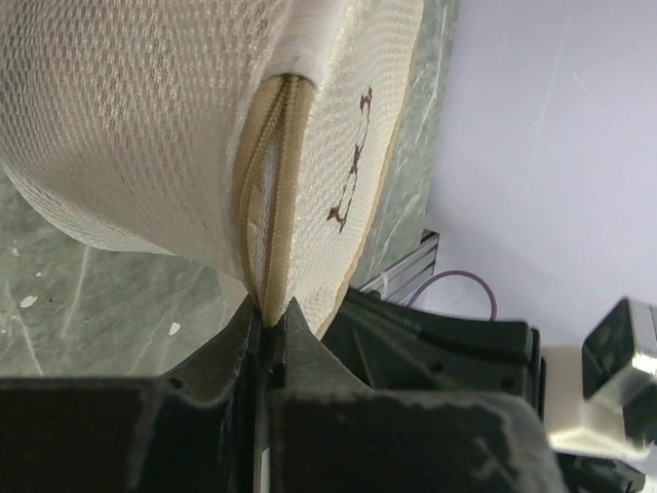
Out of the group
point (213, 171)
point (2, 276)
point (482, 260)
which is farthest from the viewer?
point (482, 260)

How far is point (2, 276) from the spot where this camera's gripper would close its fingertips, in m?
0.154

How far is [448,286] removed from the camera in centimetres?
72.0

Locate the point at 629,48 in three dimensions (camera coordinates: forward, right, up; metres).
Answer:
(0.503, 0.324, 0.214)

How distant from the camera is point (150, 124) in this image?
0.118 m

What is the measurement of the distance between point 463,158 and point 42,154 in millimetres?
587

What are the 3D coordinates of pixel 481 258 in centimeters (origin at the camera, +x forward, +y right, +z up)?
(67.3, 22.5, -1.7)

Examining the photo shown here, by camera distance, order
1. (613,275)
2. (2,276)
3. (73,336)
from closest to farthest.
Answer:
(2,276) → (73,336) → (613,275)

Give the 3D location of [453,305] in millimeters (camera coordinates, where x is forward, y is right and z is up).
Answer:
(726, 198, -94)

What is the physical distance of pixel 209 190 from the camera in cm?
11.5

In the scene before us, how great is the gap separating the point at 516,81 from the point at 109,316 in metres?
0.545

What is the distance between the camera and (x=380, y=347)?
0.231m

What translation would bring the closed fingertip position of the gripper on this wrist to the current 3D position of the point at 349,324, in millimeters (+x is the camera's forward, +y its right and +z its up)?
(86, 29, -22)

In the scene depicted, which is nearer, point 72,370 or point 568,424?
point 568,424

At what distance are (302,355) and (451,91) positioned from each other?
0.608m

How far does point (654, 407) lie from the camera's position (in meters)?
0.188

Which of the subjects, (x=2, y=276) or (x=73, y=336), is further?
(x=73, y=336)

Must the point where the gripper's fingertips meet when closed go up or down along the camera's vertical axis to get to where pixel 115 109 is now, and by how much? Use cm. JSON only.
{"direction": "up", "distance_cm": 5.7}

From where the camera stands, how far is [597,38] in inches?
20.31

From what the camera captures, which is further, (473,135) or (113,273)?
(473,135)

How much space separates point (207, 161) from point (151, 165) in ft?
0.069

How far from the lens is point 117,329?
0.885 feet

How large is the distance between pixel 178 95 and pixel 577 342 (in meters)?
0.663

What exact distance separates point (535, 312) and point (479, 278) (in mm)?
87

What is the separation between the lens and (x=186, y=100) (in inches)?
4.45

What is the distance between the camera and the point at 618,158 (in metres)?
0.539

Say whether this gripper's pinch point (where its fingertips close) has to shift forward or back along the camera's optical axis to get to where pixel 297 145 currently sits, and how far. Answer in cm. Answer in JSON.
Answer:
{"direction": "back", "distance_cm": 4.1}
